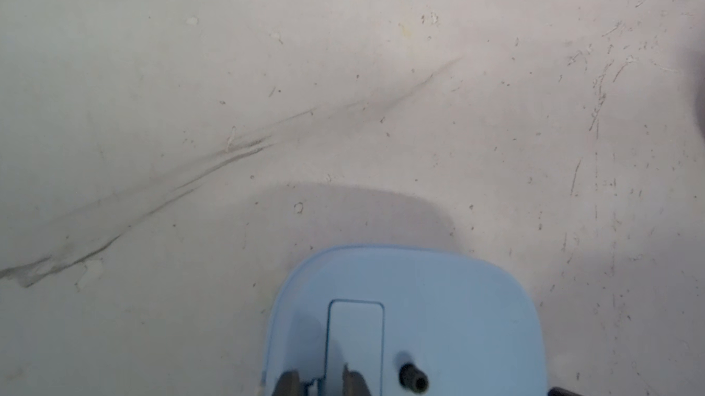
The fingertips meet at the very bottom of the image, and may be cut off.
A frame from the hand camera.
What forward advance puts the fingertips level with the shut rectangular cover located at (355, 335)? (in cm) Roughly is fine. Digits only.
1
